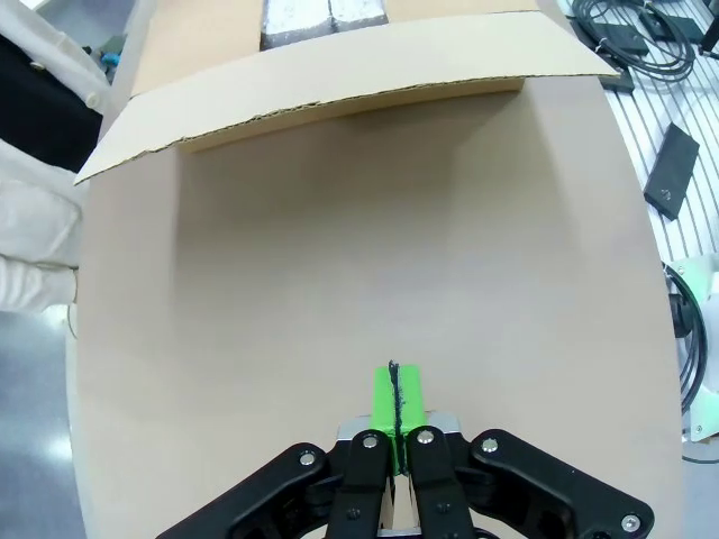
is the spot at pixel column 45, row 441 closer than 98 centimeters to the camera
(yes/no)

No.

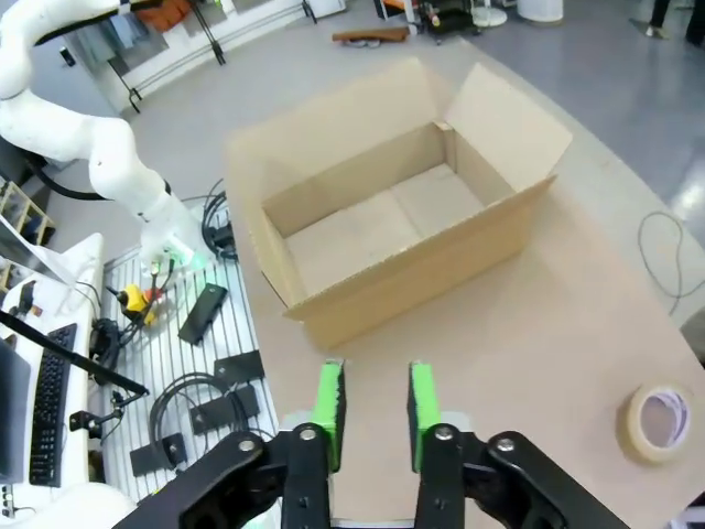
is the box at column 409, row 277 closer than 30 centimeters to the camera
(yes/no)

No.

